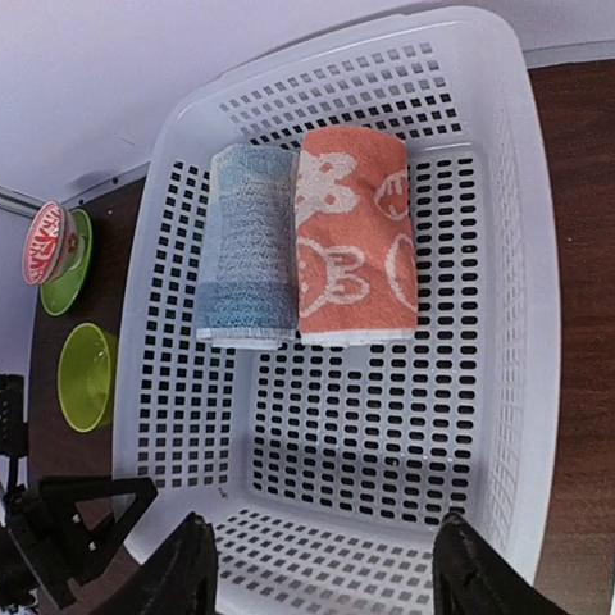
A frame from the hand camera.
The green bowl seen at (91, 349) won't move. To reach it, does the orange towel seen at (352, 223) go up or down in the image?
down
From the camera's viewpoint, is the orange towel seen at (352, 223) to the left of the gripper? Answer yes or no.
No.
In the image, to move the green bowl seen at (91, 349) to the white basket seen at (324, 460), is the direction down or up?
down
